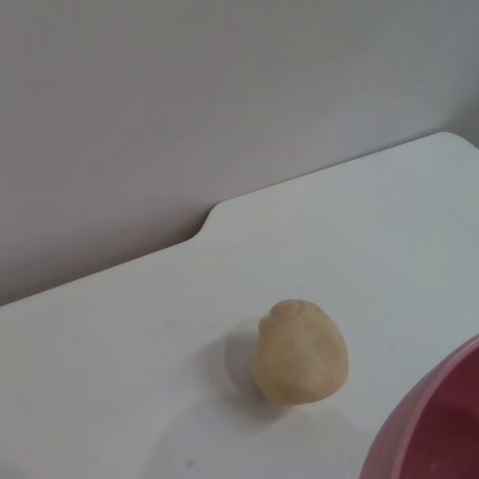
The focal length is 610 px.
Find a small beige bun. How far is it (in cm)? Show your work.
Position in the image: (301, 351)
Opposite edges: (300, 299), (300, 404)
Span in pixels = 404 - 299 = 105 px
Physical span ≈ 6.0 cm
Depth = focal length × physical span / span in pixels = 610 × 6.0 / 105 = 34.9 cm
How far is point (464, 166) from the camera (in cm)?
66.6
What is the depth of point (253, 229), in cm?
48.3
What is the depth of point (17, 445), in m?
0.306
